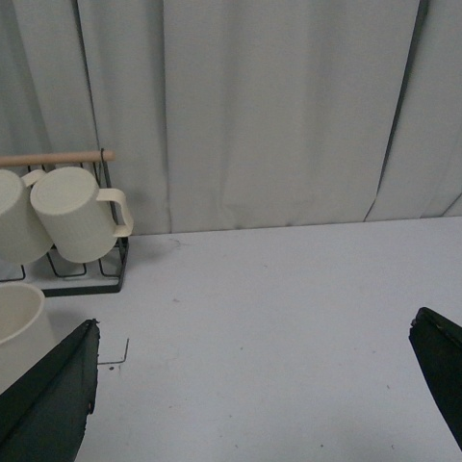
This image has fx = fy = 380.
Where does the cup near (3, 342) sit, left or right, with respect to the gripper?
Left
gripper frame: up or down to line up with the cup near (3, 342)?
Down
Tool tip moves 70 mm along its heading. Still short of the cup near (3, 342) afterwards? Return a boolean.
True
